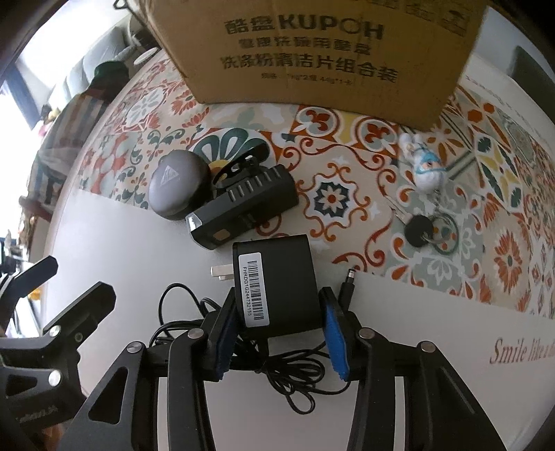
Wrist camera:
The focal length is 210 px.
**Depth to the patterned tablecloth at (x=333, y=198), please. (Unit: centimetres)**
14.2

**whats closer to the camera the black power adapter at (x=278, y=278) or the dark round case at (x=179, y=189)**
black power adapter

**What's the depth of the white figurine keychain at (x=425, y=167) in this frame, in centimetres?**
11.5

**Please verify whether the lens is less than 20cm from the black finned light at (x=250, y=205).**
Yes.

